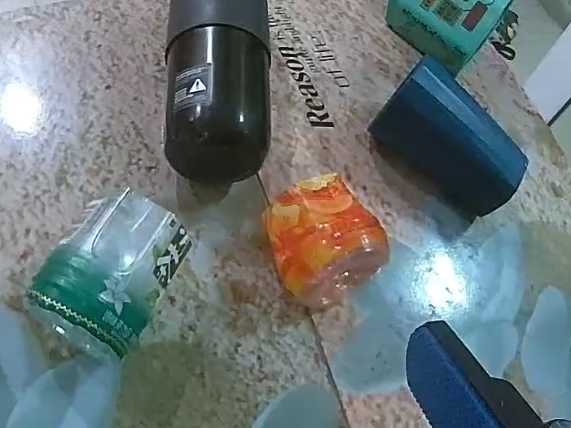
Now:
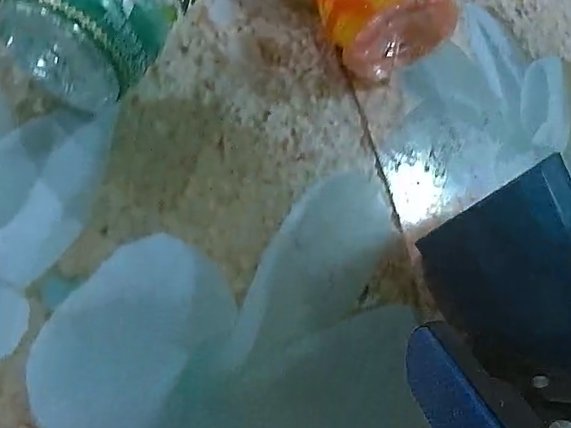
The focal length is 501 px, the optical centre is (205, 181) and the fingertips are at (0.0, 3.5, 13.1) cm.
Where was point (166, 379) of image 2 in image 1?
out of view
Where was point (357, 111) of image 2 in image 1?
[313, 332]
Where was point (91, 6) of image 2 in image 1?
[92, 309]
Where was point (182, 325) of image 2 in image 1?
out of view
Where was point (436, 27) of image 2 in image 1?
[376, 261]
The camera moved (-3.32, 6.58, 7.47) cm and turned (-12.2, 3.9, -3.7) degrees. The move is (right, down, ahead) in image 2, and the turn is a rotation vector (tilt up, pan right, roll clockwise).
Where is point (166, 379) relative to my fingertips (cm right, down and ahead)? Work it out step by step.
Same point in image 1: out of view, so can't triangulate
Depth by eye ≈ 18.0 cm
Right of the camera ≈ -1.5 cm
Down from the camera ≈ 7.5 cm
From the fingertips = (right, down, depth) - fingertips = (-1.5, 7.5, 18.0) - (0.0, 3.5, 13.1) = (-1.5, 4.0, 4.9) cm
Is that point where the fingertips would close? no
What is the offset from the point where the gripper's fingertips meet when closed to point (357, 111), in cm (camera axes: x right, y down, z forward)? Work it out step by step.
Same point in image 1: (313, 332)
Lens distortion: too large to triangulate
Depth by eye ≈ 23.7 cm
Right of the camera ≈ 7.5 cm
Down from the camera ≈ -3.5 cm
From the fingertips = (right, down, depth) - fingertips = (7.5, -3.5, 23.7) - (0.0, 3.5, 13.1) = (7.5, -7.0, 10.6) cm
Is that point where the fingertips would close? no
